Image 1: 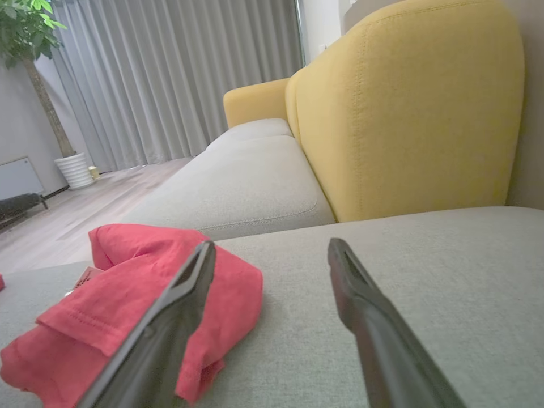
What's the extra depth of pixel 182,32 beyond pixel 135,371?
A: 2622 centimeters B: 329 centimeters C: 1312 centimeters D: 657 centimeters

B

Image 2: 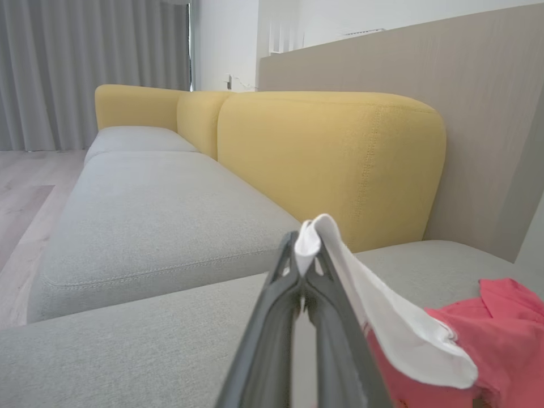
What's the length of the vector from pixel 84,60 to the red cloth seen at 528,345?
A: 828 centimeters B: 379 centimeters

B

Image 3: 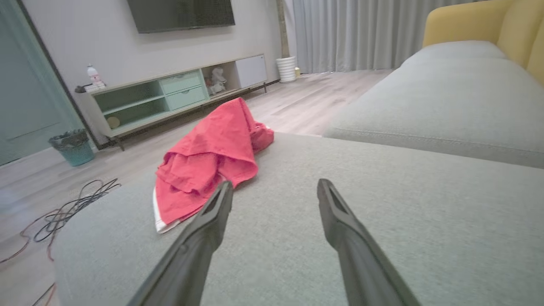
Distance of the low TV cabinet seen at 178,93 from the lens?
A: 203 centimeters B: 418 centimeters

A

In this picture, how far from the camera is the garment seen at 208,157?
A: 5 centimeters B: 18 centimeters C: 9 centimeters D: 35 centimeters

D

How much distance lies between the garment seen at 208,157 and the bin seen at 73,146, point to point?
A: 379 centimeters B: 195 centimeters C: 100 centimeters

B

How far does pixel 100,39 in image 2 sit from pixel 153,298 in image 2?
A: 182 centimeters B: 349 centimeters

B

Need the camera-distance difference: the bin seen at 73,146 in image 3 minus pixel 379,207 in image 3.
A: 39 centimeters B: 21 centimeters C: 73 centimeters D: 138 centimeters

D

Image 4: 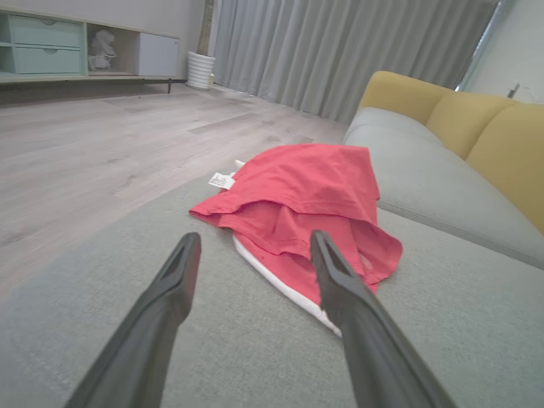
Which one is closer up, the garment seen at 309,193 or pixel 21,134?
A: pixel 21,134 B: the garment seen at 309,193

B

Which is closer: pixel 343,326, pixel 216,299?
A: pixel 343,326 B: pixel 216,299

A

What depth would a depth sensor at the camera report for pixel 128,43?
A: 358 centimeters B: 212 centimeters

B

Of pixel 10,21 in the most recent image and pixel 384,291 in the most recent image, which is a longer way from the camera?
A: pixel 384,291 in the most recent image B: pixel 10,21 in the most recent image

B

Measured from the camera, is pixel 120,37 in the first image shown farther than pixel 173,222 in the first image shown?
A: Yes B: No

A

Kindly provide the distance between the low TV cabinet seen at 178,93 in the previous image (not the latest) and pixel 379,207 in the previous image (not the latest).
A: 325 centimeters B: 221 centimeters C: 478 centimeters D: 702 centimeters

B

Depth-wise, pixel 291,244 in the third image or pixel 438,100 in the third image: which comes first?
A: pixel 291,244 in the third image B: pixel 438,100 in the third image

A

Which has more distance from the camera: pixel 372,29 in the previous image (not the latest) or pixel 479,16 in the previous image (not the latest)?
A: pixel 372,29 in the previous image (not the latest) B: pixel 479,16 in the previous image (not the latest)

A

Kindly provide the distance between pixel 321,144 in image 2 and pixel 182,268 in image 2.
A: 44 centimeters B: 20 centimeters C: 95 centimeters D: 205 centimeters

A

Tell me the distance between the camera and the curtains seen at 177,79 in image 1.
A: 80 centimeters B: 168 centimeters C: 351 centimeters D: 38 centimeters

C

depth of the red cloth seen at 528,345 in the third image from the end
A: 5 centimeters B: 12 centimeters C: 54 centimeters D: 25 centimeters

D

